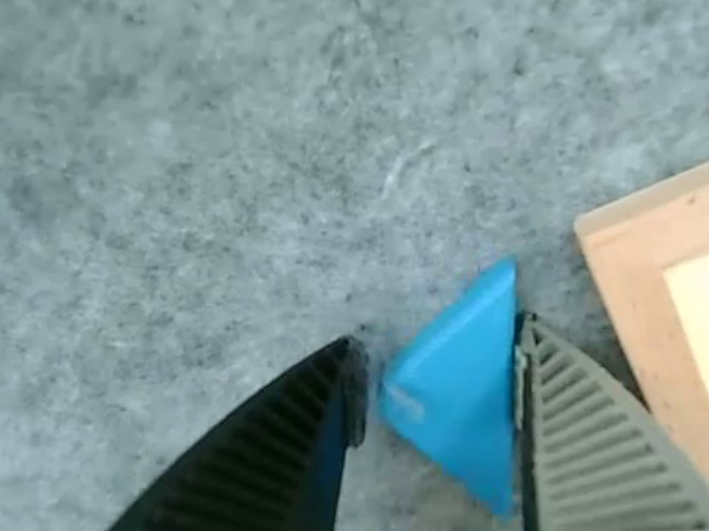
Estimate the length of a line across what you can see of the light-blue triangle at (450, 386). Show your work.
Actual span ≈ 2.1 cm
Endpoints: (379, 386), (512, 387)
Apparent span = √((512 − 379)² + (387 − 386)²) = 133 px
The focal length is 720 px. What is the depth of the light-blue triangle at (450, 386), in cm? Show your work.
Distance = focal length × actual span ÷ apparent span = 720 × 2.1 ÷ 133 = 11.4 cm
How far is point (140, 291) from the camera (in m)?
0.110
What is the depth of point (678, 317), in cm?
10.1
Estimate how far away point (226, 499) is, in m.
0.088
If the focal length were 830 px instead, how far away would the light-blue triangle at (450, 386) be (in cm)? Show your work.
Distance = focal length × actual span ÷ apparent span = 830 × 2.1 ÷ 133 = 13.1 cm
